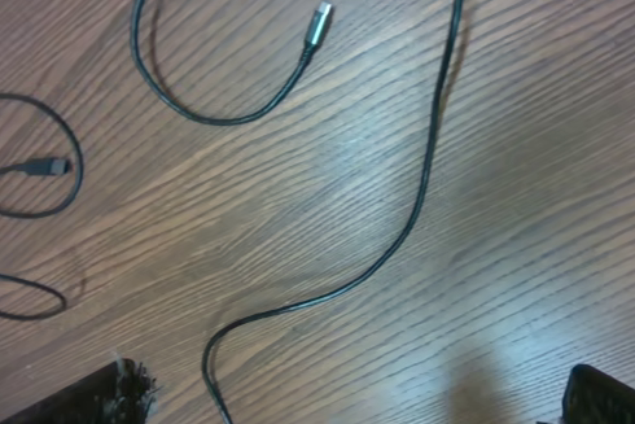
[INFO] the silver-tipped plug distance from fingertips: 0.264 metres
